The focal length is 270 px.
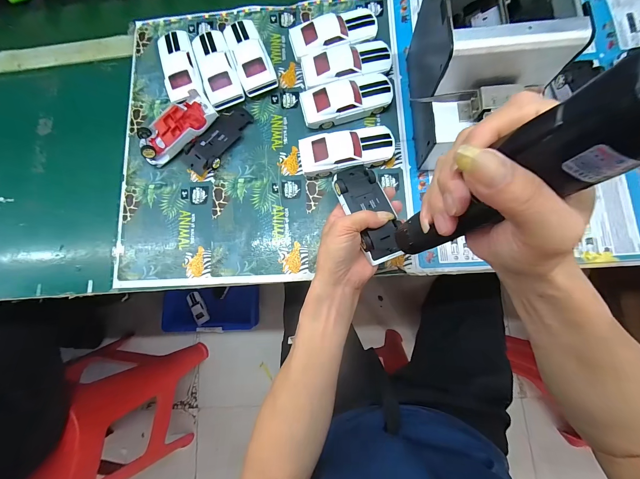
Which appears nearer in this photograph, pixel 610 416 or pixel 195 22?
pixel 610 416

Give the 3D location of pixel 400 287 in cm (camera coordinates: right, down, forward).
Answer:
(31.4, 18.8, 104.6)

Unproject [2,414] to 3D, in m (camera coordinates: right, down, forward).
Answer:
(-0.648, 0.357, 0.549)

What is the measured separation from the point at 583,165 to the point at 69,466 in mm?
986

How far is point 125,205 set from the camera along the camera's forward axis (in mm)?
411

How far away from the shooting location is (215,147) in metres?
0.401

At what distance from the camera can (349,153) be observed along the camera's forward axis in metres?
0.360

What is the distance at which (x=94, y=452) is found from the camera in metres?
0.649

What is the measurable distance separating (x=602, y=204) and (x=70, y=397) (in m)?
1.071

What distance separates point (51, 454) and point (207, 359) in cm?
55.1

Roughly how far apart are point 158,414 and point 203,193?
0.833m

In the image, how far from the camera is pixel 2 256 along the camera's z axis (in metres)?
0.420

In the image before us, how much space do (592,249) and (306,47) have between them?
1.559 ft

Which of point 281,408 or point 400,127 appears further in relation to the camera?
point 400,127

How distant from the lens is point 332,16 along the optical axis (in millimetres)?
395

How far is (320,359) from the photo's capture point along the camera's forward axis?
0.306 metres

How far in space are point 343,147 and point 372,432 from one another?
0.428 metres

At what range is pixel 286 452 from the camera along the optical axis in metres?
0.294

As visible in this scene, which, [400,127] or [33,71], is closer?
[400,127]

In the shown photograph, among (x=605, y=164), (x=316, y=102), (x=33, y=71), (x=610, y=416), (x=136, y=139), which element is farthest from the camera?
(x=33, y=71)

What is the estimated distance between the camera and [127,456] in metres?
1.024

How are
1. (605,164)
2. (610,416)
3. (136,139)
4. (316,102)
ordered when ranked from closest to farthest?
(605,164) → (610,416) → (316,102) → (136,139)

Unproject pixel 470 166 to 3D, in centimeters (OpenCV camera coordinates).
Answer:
(6.7, -3.2, 11.9)
